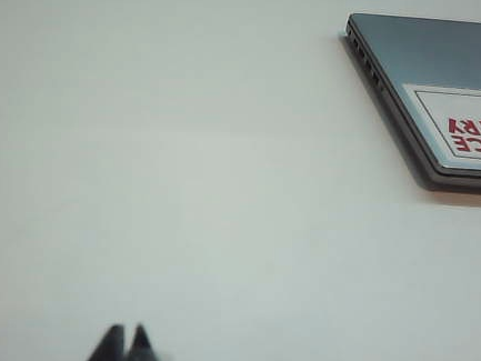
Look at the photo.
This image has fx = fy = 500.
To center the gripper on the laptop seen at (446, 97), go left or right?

Right

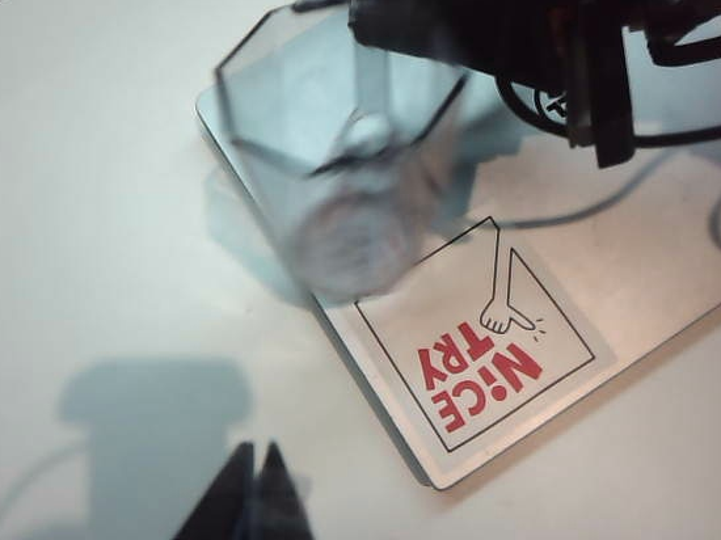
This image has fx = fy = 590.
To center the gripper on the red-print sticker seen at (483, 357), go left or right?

Right

